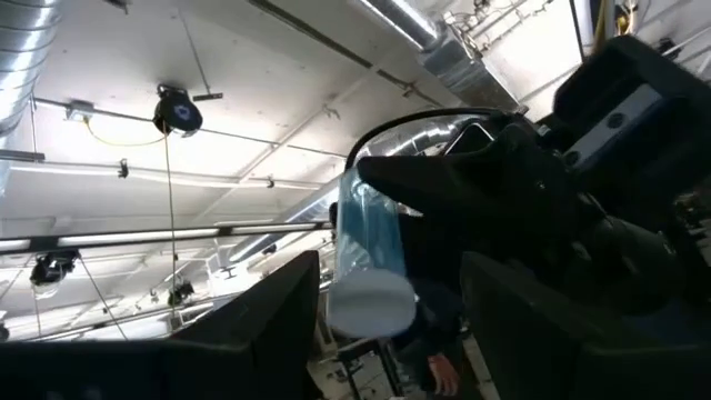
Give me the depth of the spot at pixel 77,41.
about 1.78 metres

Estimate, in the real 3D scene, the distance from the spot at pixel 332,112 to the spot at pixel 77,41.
about 1.76 metres

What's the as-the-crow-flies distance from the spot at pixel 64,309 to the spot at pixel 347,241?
about 5.00 metres

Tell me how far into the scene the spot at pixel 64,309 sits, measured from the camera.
about 3.83 metres

